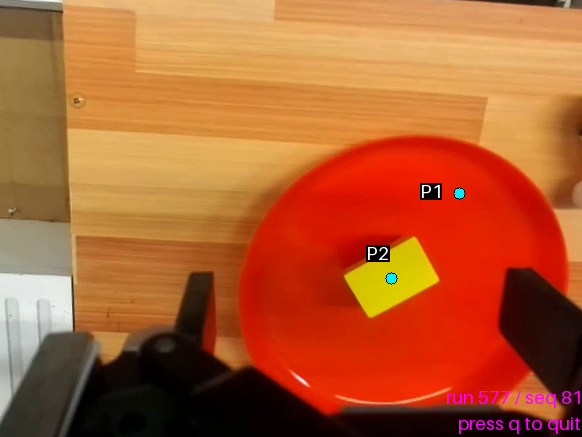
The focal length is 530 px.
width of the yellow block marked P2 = 1.2 inches
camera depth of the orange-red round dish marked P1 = 11.8 inches
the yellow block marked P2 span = 1.8 inches
